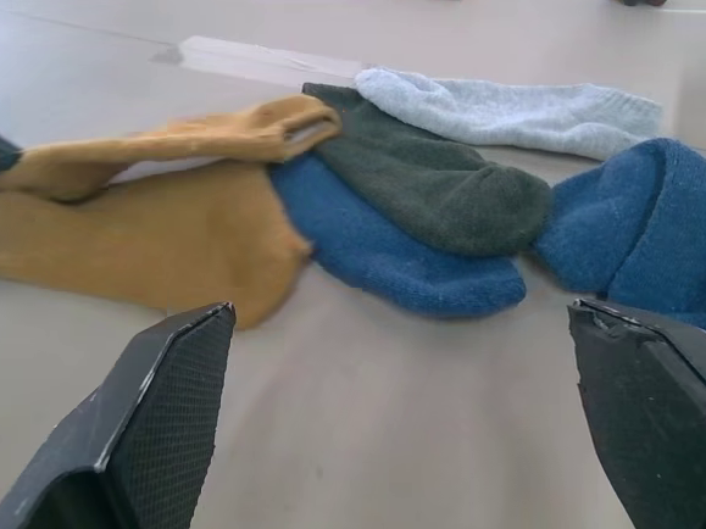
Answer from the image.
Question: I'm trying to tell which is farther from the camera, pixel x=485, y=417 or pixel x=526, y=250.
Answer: Pixel x=526, y=250

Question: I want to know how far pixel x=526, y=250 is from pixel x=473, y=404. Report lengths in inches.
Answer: 3.0 inches

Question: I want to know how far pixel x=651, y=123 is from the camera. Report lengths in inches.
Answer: 10.8 inches

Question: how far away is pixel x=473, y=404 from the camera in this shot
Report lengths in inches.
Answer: 6.5 inches

